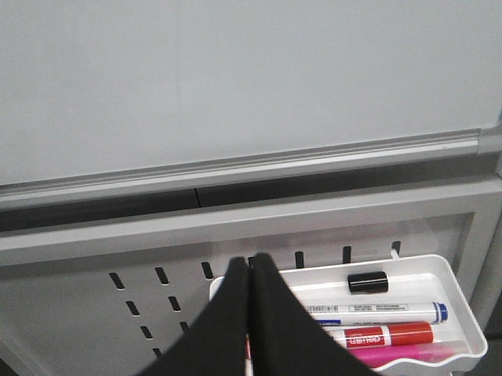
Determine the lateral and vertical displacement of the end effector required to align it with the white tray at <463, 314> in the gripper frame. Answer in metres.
0.155 metres to the right, 0.122 metres down
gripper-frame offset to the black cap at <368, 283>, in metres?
0.097 metres to the right, 0.122 metres down, 0.169 metres forward
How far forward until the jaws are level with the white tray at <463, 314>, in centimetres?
13.1 centimetres
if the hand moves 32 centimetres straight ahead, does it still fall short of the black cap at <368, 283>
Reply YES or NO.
NO
